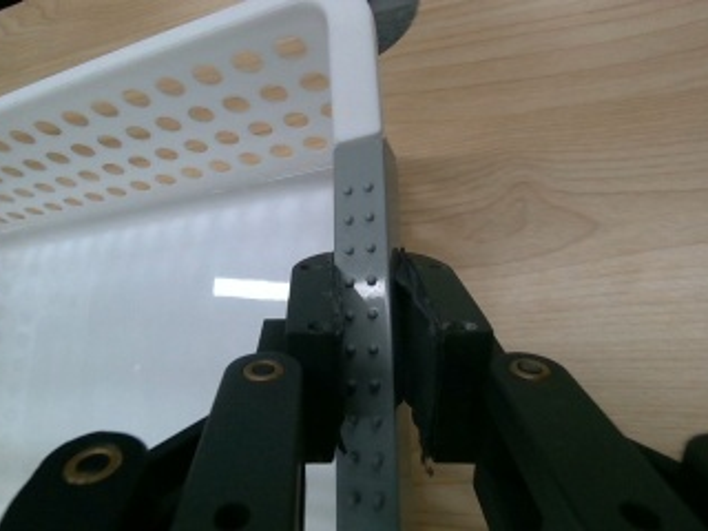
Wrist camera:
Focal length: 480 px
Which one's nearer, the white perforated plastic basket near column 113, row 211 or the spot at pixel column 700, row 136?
the spot at pixel column 700, row 136
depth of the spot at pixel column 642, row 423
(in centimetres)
~13.2 cm
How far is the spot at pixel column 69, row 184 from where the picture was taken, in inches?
~7.9 in
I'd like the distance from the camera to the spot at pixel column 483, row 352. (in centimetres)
~7.4 cm
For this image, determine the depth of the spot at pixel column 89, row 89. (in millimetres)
~143 mm
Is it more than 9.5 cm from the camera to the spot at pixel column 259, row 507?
no
